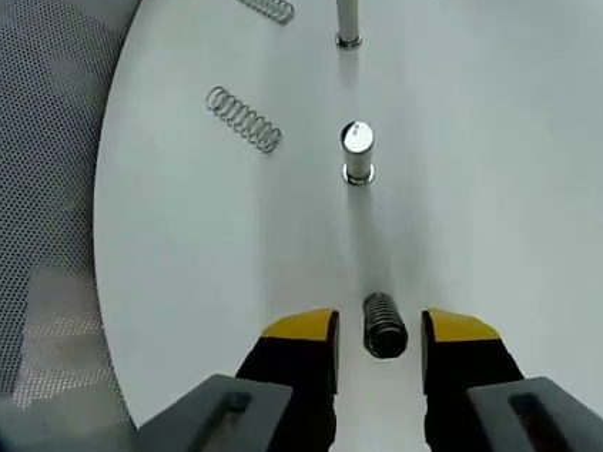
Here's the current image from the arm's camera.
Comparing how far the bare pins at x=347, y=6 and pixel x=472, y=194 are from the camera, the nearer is the bare pins at x=347, y=6.
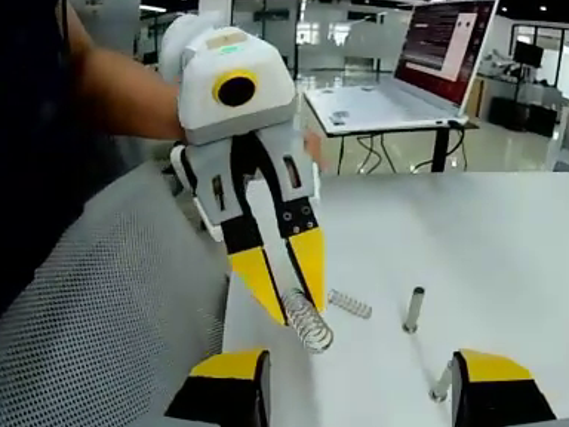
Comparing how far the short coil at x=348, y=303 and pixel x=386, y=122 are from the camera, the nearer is the short coil at x=348, y=303.
